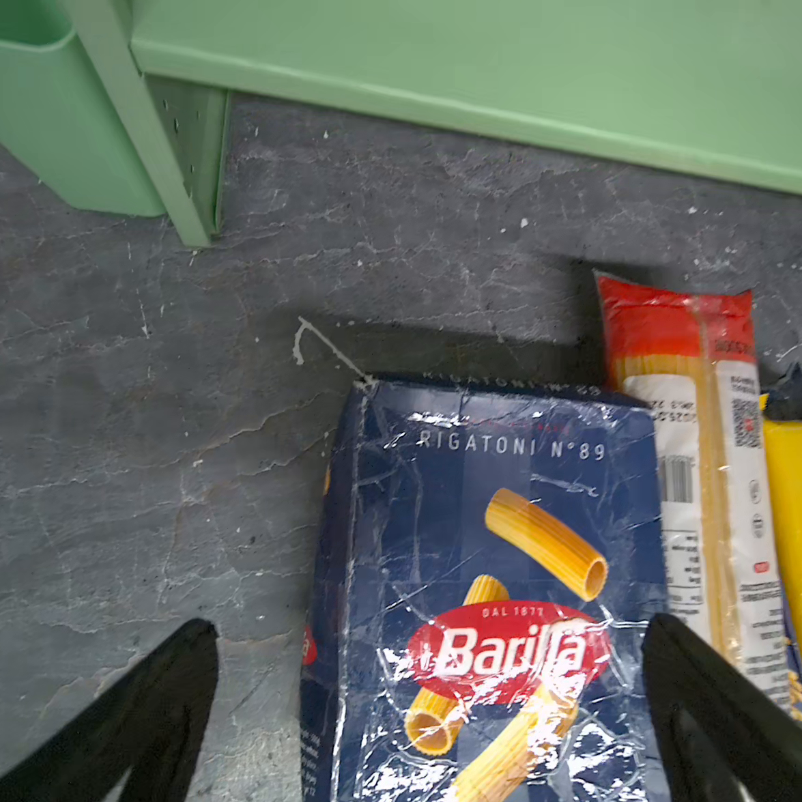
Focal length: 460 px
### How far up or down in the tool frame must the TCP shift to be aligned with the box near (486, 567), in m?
0.058 meters down

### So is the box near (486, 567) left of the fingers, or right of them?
right

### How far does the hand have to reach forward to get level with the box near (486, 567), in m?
0.077 meters

